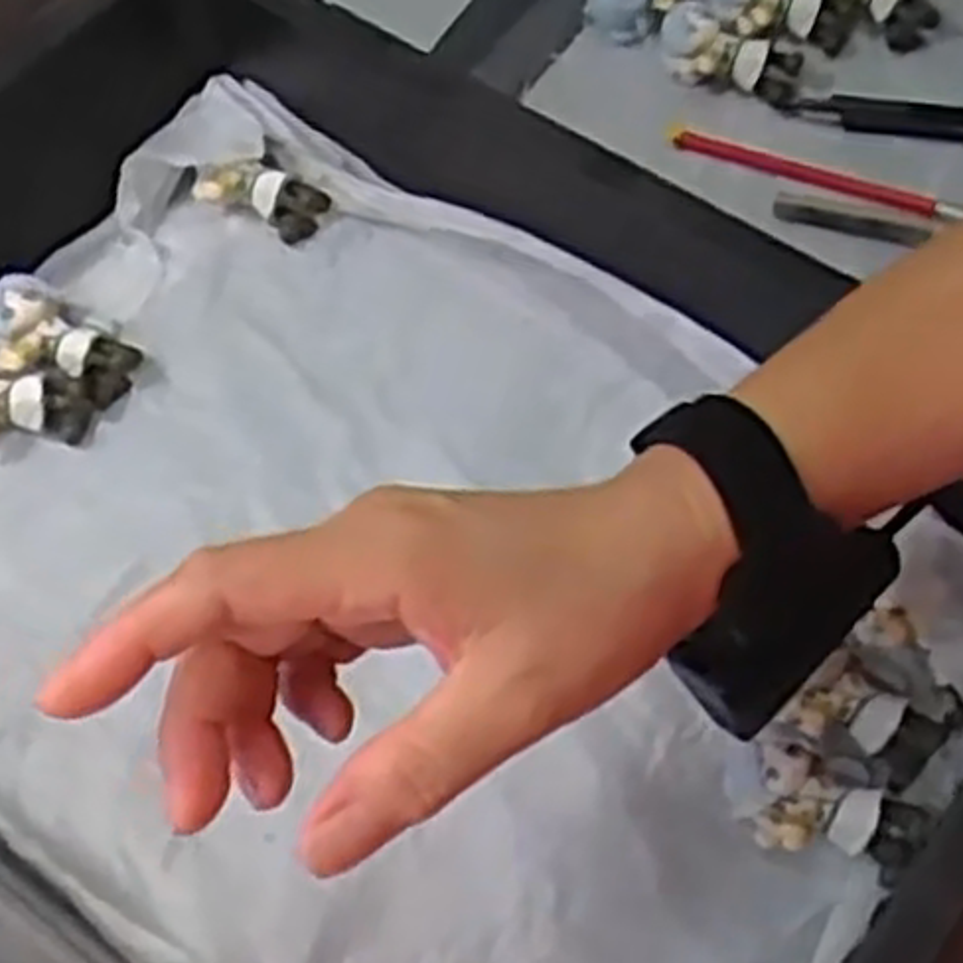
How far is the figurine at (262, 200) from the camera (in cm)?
57.4
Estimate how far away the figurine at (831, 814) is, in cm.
43.1
